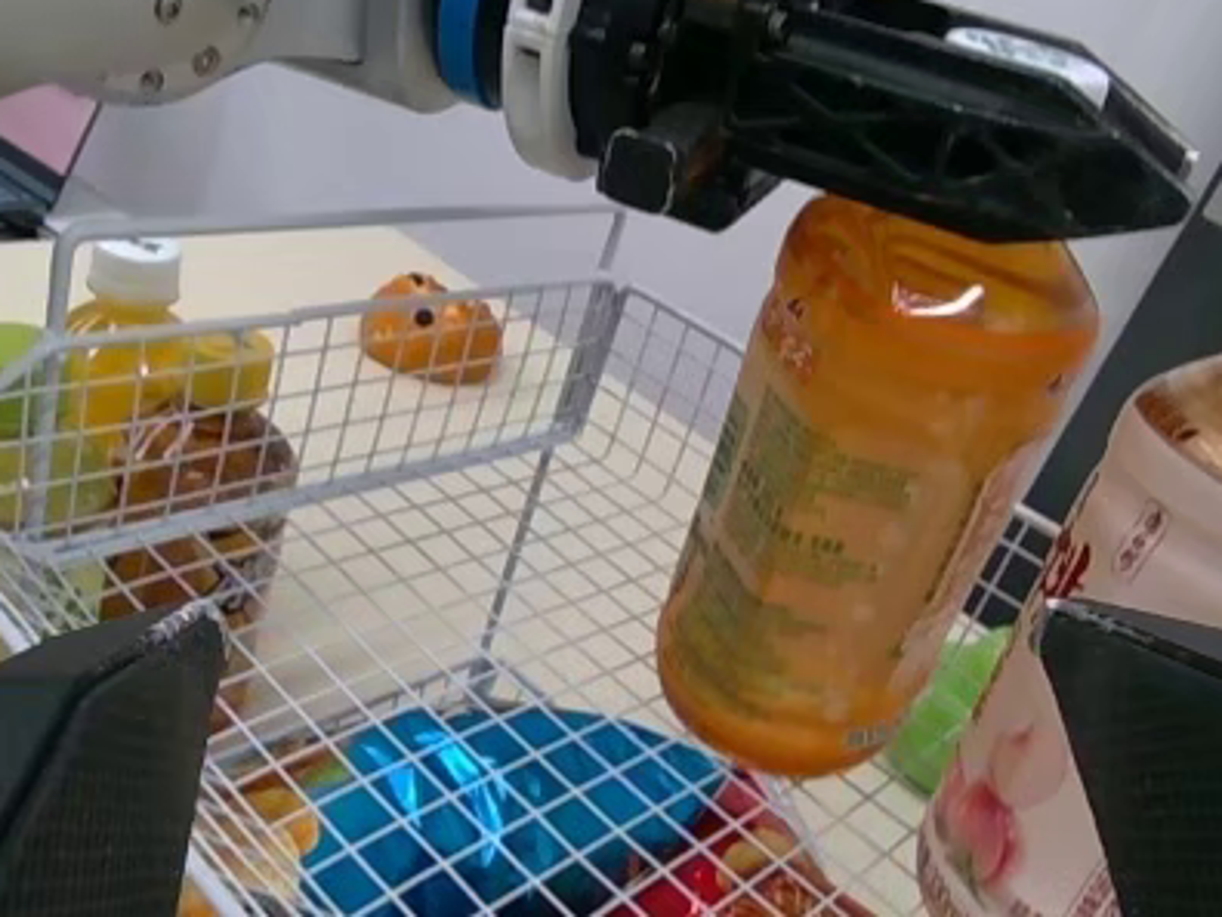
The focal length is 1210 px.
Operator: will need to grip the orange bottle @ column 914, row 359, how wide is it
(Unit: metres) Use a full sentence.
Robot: The orange bottle @ column 914, row 359 is approximately 0.053 m in width.
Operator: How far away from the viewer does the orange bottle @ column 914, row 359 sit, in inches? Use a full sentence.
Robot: The camera sees the orange bottle @ column 914, row 359 at a depth of 7.6 in.
